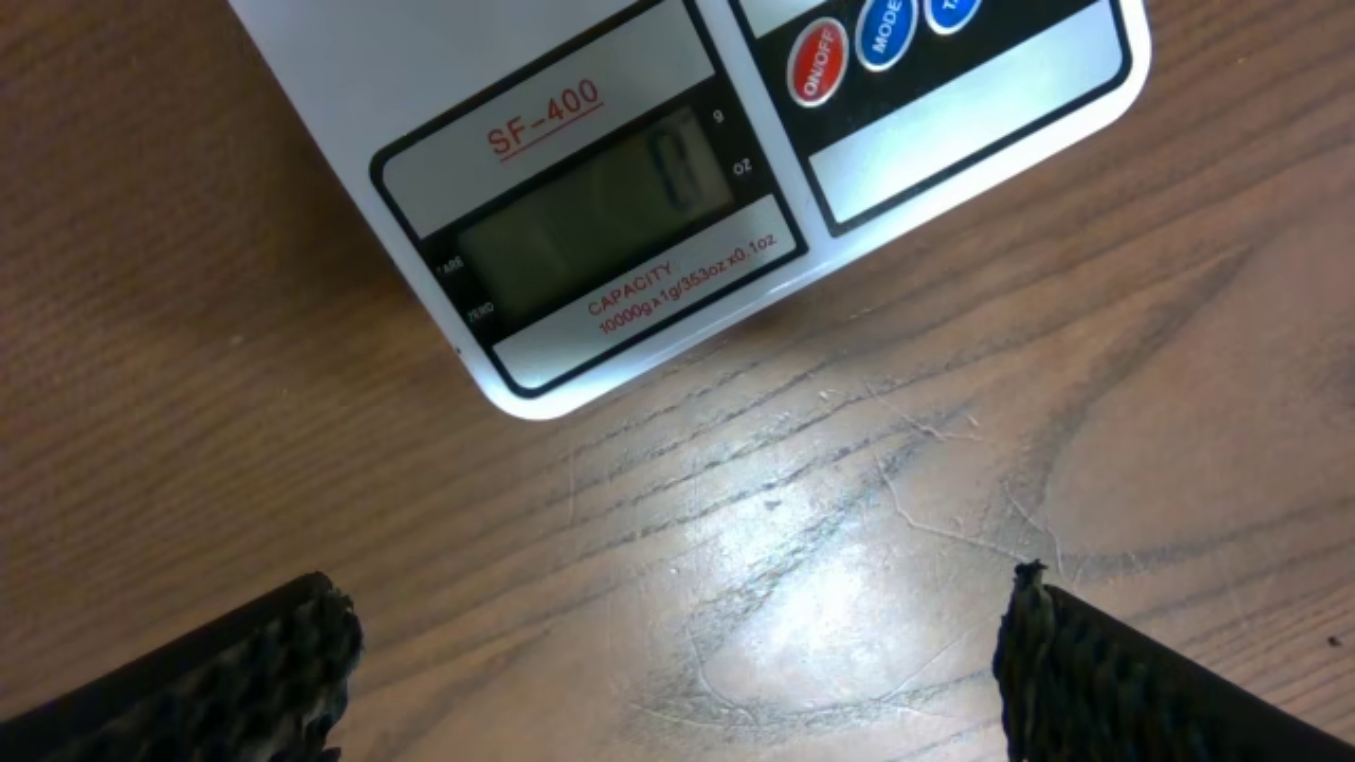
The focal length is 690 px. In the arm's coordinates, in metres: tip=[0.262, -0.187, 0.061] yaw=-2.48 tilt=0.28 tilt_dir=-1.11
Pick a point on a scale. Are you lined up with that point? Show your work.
Scale: pixel (619, 161)
Going straight down, the gripper lands at: (661, 464)
Error right in the image ≈ -0.010 m
Error up in the image ≈ 0.067 m
Image right, in the arm's axes = (cos(yaw), sin(yaw)) = (cos(-2.48), sin(-2.48)) = (-0.789, -0.614)
Image up, in the arm's axes = (-sin(yaw), cos(yaw)) = (0.614, -0.789)
Move = error right · image right + error up · image up = -0.010 · (-0.789, -0.614) + 0.067 · (0.614, -0.789) = (0.049, -0.047) m
Target = tip + move = (0.262, -0.187) + (0.049, -0.047) = (0.311, -0.234) m
Length of the move = √(0.049² + (-0.047)²) = 0.068 m
Lined up (within 0.02 m)? 0.068 ≥ 0.02, so no
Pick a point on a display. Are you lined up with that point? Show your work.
Display: pixel (566, 236)
Going straight down, the gripper lands at: (661, 464)
Error right in the image ≈ -0.019 m
Error up in the image ≈ 0.053 m
Image right, in the arm's axes = (cos(yaw), sin(yaw)) = (cos(-2.48), sin(-2.48)) = (-0.789, -0.614)
Image up, in the arm's axes = (-sin(yaw), cos(yaw)) = (0.614, -0.789)
Move = error right · image right + error up · image up = -0.019 · (-0.789, -0.614) + 0.053 · (0.614, -0.789) = (0.048, -0.030) m
Target = tip + move = (0.262, -0.187) + (0.048, -0.030) = (0.310, -0.217) m
Length of the move = √(0.048² + (-0.030)²) = 0.057 m
Lined up (within 0.02 m)? 0.057 ≥ 0.02, so no
